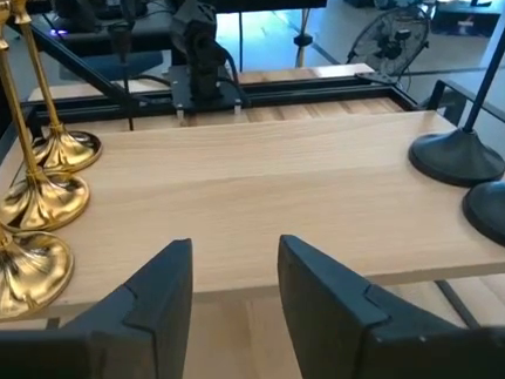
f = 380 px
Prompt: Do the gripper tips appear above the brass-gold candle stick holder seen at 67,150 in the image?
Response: no

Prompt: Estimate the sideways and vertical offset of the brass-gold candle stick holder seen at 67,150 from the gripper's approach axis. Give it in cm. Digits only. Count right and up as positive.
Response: -12.7, -3.0

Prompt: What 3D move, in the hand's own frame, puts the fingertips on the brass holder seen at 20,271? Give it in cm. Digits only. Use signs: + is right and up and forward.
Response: -11.7, -6.8, +9.3

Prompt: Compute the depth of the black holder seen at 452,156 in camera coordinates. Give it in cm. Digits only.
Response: 29.7

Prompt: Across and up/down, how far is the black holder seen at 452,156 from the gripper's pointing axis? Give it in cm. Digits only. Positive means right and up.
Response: +18.6, -2.7

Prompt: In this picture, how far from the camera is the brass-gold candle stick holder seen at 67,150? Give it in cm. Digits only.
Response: 32.3

